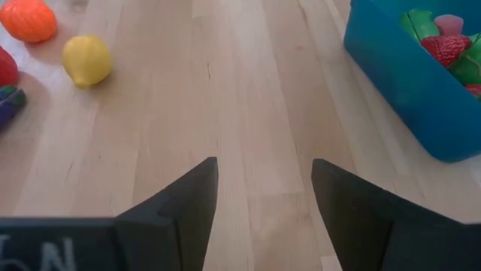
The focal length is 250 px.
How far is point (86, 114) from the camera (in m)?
0.242
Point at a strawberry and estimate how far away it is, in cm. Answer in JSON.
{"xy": [445, 47], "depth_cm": 21.3}
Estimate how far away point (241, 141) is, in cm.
22.4
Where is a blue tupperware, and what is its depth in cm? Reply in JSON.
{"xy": [437, 108], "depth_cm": 19.2}
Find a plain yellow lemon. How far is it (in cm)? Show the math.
Position in the image: (87, 56)
Edge pixels: (65, 69), (107, 49)
Apparent span = √((107 - 65)² + (69 - 49)²) = 47 px
Physical span ≈ 4.4 cm
Depth = focal length × physical span / apparent span = 250 × 4.4 / 47 = 23.4 cm
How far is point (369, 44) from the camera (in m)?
0.238
